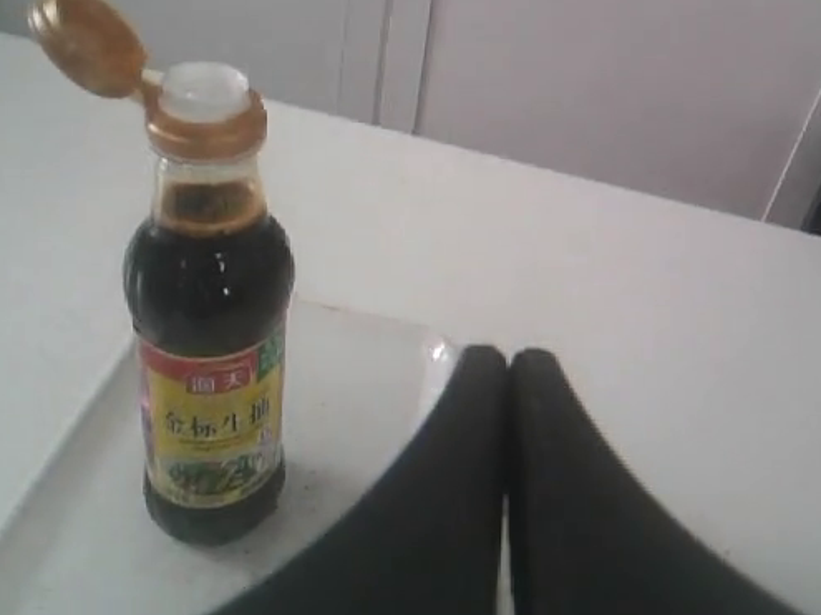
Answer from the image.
Question: Tell me which is closer to the gripper: the dark bottle at <206, 262> or the tray at <82, 556>.
Answer: Go with the dark bottle.

